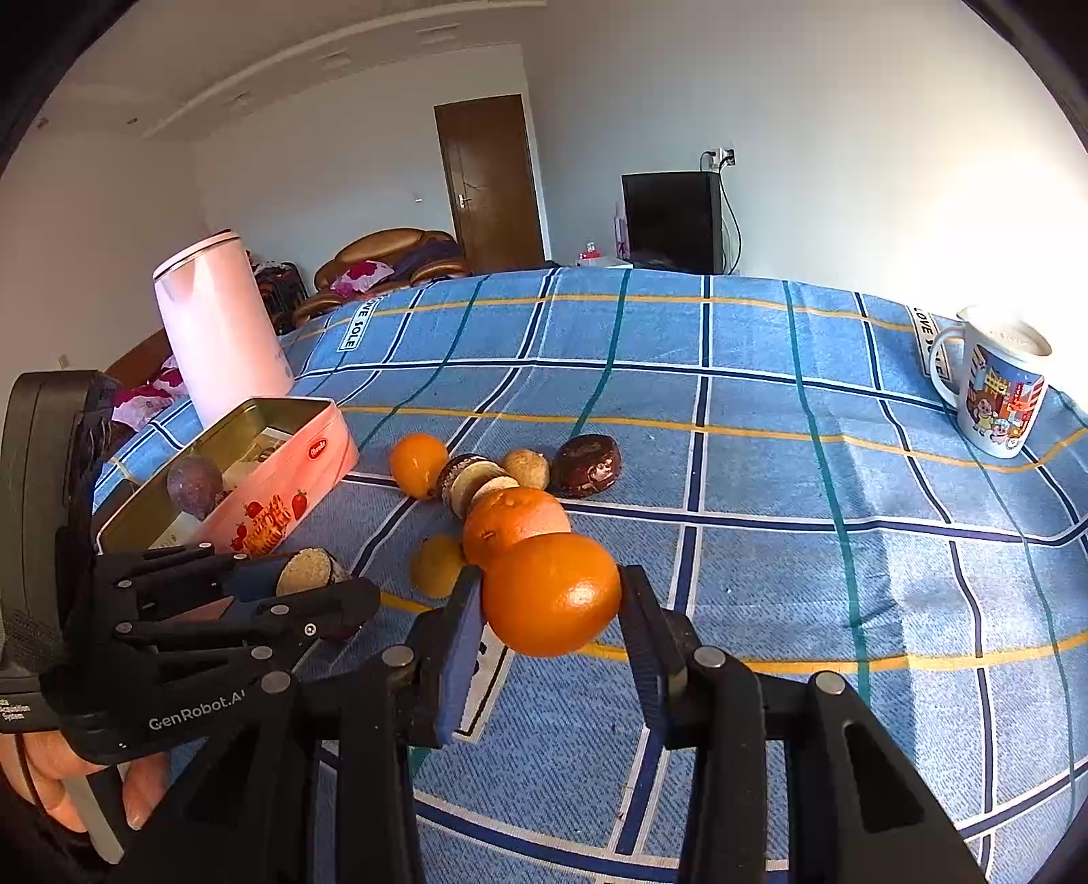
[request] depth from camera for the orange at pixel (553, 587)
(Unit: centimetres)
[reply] Around 10.2 centimetres.
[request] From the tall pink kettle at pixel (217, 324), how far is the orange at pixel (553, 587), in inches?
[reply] Around 17.9 inches.
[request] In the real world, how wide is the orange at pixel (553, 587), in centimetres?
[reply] Around 3.7 centimetres.
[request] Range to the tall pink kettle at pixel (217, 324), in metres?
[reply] Around 0.320 metres.
